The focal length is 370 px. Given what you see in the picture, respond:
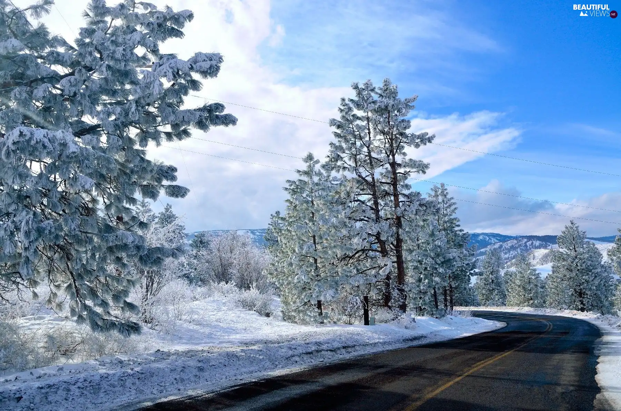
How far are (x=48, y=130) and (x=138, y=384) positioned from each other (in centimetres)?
524

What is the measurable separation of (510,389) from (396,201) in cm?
1590

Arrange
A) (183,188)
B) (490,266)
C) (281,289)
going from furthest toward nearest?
(490,266), (281,289), (183,188)

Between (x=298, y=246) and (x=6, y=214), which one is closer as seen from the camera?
(x=6, y=214)

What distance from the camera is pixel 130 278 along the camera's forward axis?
10336mm

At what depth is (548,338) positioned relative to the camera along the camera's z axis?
1881cm

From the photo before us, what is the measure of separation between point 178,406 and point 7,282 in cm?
647

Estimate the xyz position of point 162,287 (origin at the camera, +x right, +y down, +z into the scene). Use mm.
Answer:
(-7214, 4016, 18297)

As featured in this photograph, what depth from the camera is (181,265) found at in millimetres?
38500

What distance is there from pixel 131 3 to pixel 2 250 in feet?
20.8

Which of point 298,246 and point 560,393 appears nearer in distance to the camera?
point 560,393

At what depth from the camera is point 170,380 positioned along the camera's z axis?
26.1 ft

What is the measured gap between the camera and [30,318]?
47.0 ft

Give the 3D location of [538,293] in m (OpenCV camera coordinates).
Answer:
(44.82, 17.27, 73.75)

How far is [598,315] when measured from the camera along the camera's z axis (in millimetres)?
39156

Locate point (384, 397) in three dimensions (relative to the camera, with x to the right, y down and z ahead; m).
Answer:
(1.37, 3.55, 6.93)

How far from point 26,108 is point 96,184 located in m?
2.13

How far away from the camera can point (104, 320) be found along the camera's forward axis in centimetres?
919

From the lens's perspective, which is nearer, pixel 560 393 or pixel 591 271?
pixel 560 393

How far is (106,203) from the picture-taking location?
32.2ft

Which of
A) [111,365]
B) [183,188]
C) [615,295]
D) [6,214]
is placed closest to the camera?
[6,214]

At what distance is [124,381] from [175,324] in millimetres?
9790

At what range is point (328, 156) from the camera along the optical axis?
23.4 m
